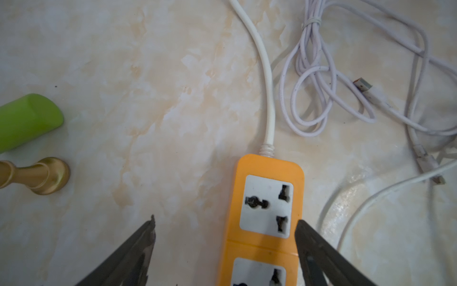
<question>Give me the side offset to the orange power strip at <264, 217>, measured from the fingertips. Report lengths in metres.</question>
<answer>Roughly 0.024 metres to the right for the orange power strip at <264, 217>.</answer>
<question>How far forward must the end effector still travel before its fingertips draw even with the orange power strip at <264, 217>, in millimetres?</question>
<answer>The orange power strip at <264, 217>: 8 millimetres.</answer>
